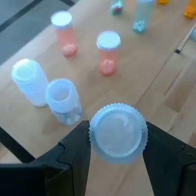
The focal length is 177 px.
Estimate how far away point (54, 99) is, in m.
0.175
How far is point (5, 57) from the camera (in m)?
1.481
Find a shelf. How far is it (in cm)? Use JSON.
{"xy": [156, 49], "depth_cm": 27.3}
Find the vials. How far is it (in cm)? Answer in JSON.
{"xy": [64, 101], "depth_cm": 17.2}
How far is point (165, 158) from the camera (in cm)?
7.4
